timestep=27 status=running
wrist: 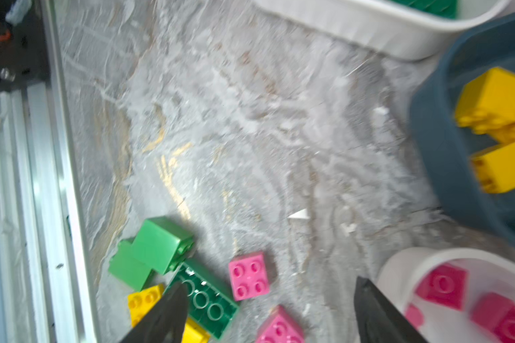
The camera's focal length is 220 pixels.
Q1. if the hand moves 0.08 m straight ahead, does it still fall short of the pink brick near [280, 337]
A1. nope

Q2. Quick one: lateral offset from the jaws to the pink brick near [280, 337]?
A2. The lateral move that lines the hand up with the pink brick near [280, 337] is 0.012 m right.

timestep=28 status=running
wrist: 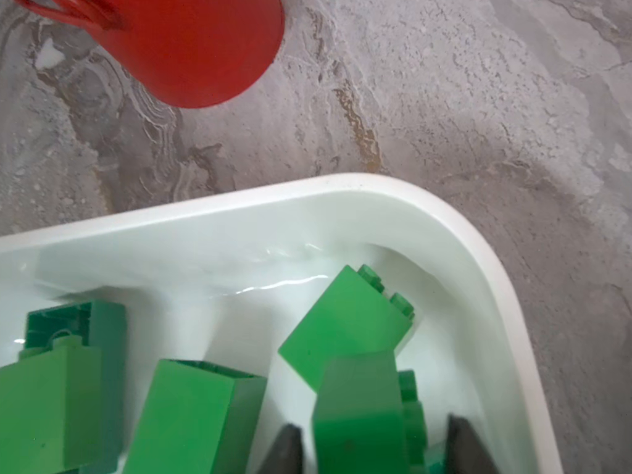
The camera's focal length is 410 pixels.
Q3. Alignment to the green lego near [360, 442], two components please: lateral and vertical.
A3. To face the green lego near [360, 442] head-on, the hand should translate 0.001 m left and 0.013 m up.

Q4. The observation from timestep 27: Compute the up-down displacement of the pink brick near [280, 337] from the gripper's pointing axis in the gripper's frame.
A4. To bring the jaws onto the pink brick near [280, 337] vertically in the wrist view, the gripper should travel 0.123 m down.

